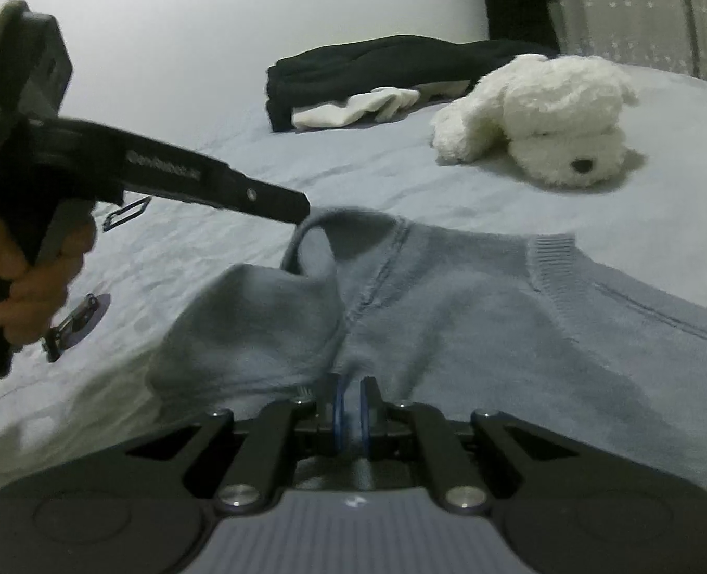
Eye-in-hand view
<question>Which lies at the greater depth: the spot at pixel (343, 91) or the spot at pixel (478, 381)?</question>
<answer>The spot at pixel (343, 91).</answer>
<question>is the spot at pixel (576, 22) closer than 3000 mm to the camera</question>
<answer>Yes.</answer>
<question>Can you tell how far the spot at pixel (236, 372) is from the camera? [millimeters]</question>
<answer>Approximately 161 mm.</answer>
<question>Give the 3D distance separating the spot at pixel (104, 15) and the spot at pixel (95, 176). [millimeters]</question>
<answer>Approximately 1693 mm.</answer>
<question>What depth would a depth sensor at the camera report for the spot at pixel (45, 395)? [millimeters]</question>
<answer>Approximately 246 mm.</answer>
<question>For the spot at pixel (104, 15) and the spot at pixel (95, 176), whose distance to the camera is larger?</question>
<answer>The spot at pixel (104, 15).</answer>
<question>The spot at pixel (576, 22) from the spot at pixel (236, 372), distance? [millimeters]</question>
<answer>Approximately 2389 mm.</answer>
